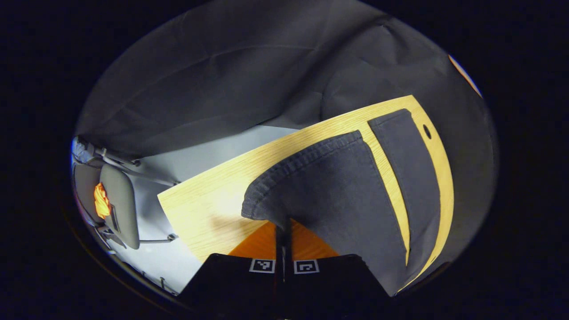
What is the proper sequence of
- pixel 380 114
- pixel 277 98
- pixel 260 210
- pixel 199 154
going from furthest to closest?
pixel 199 154 > pixel 277 98 > pixel 380 114 > pixel 260 210

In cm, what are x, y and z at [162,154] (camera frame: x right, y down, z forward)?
(-105.0, -8.6, 90.6)

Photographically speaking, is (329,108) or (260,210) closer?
(260,210)

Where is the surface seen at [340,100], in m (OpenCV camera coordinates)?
(0.295, -0.363, 0.628)

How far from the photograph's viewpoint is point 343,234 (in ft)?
0.529

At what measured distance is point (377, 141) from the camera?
0.684 ft

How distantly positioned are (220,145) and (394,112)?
993 mm

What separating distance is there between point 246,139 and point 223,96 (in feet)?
1.404

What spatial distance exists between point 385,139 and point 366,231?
0.601 ft

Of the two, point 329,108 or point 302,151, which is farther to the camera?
point 329,108

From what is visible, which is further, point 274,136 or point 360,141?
point 274,136

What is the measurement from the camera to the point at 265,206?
15.4cm

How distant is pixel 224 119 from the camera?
0.731 m

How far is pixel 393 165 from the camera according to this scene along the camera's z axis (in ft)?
0.671

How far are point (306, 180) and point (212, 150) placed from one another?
3.083ft

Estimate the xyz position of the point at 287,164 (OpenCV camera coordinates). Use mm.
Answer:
(5, 3, 170)

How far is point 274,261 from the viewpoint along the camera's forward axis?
0.214ft

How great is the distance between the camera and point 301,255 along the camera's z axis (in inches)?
2.95

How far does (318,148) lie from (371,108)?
165 mm

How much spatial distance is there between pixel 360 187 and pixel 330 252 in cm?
13.4

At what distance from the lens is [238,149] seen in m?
0.927

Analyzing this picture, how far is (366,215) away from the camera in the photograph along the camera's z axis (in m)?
0.173

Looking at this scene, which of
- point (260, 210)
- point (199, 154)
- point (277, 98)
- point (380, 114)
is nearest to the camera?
point (260, 210)
